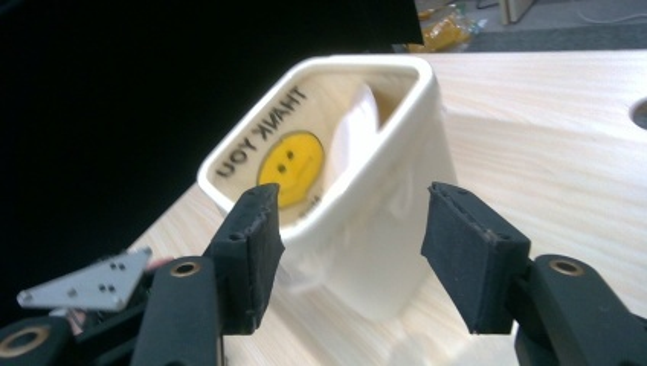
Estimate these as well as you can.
Need the farther of the bin @ (366,189) and point (548,159) from the camera. Probably point (548,159).
As seen in the photo, which lies farther from the camera: point (342,346) or point (251,78)? Point (251,78) is more distant.
Which object lies further away from the lens, point (626,287) or point (215,51)? Point (215,51).
How far is point (45,270) from where the picture was taken? Somewhere near 114.9 cm.
Find the distance between point (606,215) and the camera. 24.5 cm or so.
Point (215,51) to the bin @ (366,189), how far? Somewhere around 124.6 cm.
